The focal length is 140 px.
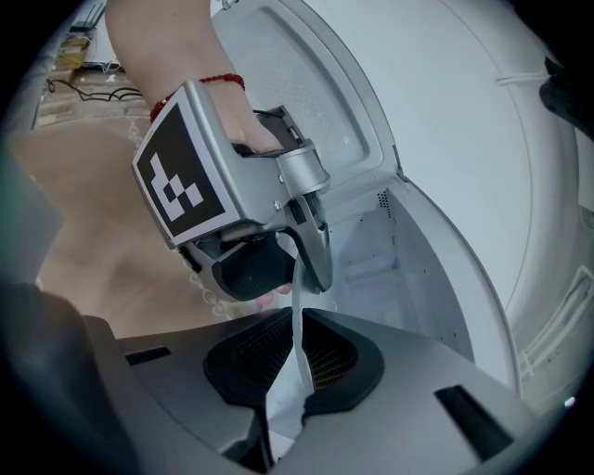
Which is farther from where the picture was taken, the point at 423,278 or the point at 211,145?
the point at 423,278

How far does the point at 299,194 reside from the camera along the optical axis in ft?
0.331

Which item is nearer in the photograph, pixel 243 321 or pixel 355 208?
pixel 243 321

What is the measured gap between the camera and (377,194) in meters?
0.189

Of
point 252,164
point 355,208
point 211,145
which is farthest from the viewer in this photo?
point 355,208

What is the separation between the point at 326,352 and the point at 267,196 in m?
0.090

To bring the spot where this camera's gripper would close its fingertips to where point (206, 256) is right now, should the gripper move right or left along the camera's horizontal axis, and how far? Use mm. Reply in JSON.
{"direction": "left", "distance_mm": 58}

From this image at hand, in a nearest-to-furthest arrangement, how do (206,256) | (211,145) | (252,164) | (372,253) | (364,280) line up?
(211,145), (252,164), (206,256), (372,253), (364,280)

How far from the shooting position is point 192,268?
0.317 feet

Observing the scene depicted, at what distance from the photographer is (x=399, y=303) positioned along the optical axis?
0.280m

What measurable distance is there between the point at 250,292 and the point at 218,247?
45mm

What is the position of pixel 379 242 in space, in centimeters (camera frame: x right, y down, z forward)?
(17.8, 0.9, 28.2)

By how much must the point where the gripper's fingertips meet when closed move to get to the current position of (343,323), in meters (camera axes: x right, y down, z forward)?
(0.030, -0.012, -0.046)

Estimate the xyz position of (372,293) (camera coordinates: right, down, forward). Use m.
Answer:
(0.203, 0.149, 0.340)

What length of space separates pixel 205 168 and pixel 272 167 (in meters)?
0.047

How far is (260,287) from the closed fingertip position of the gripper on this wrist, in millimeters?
29

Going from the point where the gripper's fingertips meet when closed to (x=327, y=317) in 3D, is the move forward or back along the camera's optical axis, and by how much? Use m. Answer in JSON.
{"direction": "back", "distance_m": 0.039}

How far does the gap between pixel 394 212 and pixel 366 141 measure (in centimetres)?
11.4

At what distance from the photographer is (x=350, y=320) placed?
6.3cm

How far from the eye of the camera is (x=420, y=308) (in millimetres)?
206

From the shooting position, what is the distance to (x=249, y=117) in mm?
84

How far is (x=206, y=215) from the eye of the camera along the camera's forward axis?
5.9 centimetres

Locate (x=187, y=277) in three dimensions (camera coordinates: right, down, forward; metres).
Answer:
(-0.114, 0.041, 0.122)

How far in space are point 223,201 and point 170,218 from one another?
44 millimetres

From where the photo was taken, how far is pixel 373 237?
27.5 centimetres

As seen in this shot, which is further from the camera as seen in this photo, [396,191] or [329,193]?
[329,193]

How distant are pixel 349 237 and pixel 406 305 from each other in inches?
8.59
